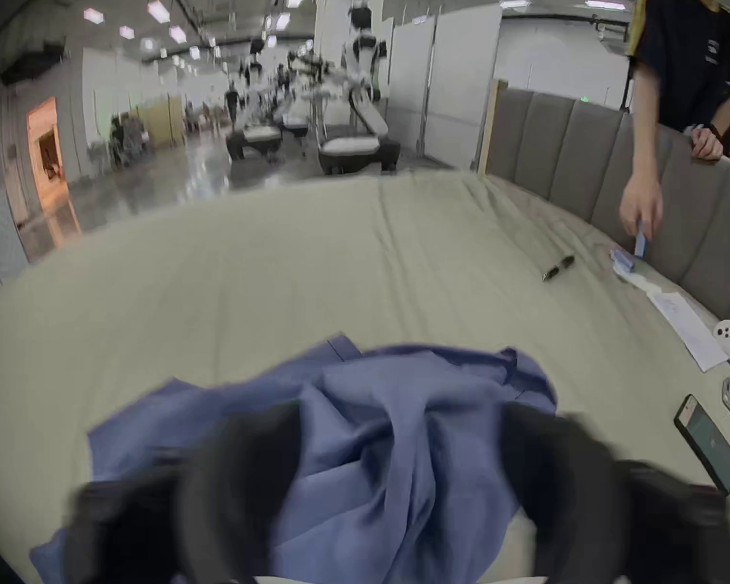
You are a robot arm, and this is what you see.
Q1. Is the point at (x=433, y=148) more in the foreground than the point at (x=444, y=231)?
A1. No

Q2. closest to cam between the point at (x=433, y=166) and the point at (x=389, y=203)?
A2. The point at (x=389, y=203)

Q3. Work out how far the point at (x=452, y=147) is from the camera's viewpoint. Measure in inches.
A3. About 99.3 in

